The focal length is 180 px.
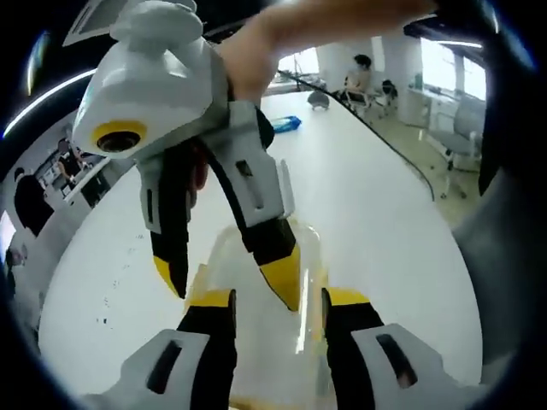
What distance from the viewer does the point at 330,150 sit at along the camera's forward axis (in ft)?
1.463

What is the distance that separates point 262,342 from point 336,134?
56.4 cm

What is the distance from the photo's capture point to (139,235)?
1.025 ft

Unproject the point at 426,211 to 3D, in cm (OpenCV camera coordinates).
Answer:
(26.0, 1.2, 24.3)

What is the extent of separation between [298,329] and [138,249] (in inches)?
13.06

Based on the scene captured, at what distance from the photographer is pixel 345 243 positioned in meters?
0.235

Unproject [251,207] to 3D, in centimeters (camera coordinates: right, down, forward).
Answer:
(-1.4, 0.1, 9.5)

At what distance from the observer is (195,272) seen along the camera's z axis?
23.2 centimetres

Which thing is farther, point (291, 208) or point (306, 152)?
point (306, 152)

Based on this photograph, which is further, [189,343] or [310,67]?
[310,67]

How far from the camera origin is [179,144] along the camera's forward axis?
4.01 inches

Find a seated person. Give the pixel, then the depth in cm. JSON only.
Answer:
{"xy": [357, 73], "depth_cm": 274.7}

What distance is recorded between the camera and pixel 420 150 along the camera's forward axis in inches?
75.04

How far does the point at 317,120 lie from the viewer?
2.171 ft

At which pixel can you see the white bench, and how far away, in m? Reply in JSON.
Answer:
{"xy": [376, 213], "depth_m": 0.264}

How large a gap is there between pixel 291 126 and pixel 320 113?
26.9 centimetres

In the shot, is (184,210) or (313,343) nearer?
(184,210)

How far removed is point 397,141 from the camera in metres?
2.149

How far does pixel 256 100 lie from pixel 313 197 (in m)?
0.236
